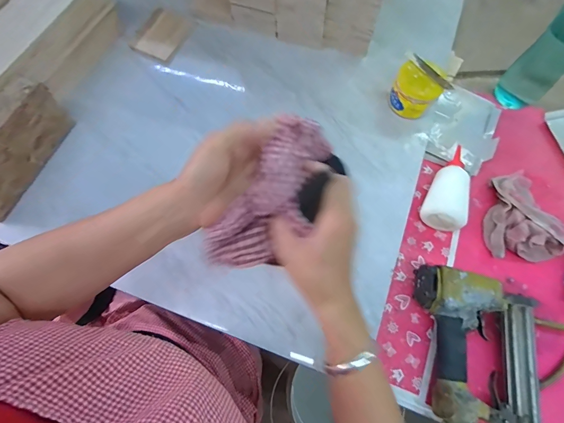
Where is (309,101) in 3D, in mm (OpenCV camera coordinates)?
(50, -203, 582)

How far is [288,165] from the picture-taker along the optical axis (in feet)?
0.977

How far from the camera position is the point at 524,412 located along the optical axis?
0.403m

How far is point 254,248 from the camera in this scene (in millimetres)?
333

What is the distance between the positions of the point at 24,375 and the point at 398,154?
1.782ft

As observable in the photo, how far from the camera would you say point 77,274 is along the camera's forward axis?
307 millimetres

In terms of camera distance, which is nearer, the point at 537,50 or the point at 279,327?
the point at 279,327

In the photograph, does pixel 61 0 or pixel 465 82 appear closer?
pixel 61 0

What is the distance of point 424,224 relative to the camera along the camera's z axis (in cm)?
52.3

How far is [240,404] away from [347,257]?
0.337m

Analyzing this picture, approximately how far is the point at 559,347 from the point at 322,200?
444mm

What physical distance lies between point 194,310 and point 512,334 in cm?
44.9

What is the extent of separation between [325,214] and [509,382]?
1.195 ft

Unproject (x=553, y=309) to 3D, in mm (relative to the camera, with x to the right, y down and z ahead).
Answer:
(407, 148, 474)

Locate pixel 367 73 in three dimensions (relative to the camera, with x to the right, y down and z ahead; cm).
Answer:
(16.0, -25.7, 59.1)

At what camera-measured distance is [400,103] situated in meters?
0.546

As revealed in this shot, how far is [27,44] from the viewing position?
1.563 feet

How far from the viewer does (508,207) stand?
503 millimetres

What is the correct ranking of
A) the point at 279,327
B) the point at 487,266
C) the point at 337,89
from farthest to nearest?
the point at 337,89
the point at 487,266
the point at 279,327

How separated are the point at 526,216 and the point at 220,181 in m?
0.490

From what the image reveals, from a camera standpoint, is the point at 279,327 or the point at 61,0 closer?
the point at 279,327

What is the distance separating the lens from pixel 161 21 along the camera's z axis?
2.076 ft

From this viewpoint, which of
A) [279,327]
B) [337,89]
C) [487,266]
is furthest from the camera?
[337,89]
